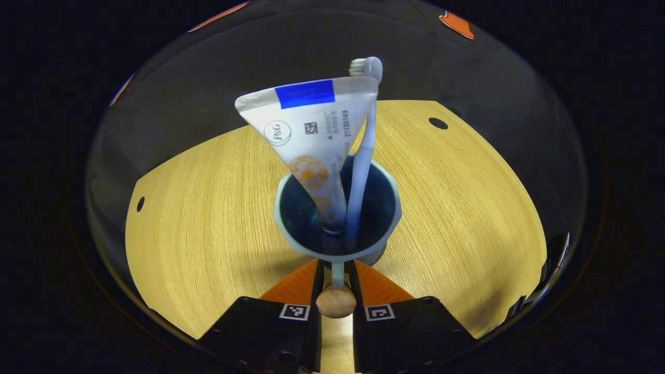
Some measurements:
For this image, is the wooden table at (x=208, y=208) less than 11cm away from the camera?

no

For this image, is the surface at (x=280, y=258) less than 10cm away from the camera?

no

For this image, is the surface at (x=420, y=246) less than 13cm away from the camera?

no

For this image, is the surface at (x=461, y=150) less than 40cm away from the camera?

yes

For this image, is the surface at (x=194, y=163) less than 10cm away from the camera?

no

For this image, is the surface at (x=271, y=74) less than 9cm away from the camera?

no

